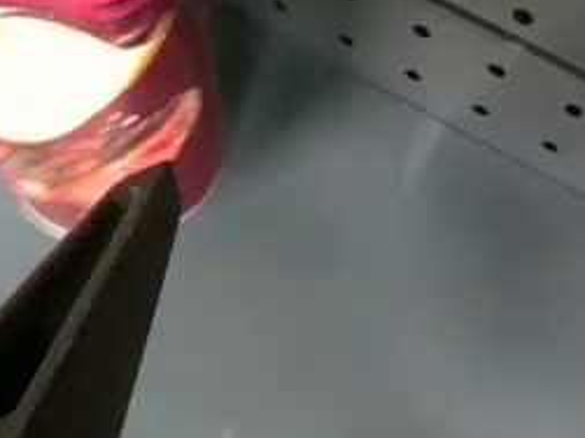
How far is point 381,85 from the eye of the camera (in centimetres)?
26.0

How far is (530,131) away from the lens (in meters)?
0.231

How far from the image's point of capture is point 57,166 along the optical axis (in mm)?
199

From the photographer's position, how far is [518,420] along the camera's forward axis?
0.228 metres

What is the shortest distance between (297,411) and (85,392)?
0.501ft

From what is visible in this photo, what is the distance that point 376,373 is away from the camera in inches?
9.36

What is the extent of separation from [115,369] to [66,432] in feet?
0.049

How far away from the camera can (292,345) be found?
0.243 metres

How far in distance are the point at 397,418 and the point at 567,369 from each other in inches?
2.20

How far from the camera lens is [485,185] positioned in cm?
25.0

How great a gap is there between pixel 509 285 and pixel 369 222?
50 millimetres

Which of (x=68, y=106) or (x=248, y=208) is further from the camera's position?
(x=248, y=208)

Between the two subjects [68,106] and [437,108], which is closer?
[68,106]

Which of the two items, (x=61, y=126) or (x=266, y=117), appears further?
(x=266, y=117)

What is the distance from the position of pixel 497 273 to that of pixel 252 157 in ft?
0.298

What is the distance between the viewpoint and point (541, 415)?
0.747 ft

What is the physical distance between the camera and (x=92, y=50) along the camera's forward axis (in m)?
0.154

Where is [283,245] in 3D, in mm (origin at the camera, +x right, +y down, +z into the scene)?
(-2, 9, 253)

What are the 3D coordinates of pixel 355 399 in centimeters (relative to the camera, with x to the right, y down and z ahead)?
(2.0, 5.6, 23.6)

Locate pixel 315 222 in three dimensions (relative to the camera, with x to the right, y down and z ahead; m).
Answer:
(0.008, 0.001, 0.254)
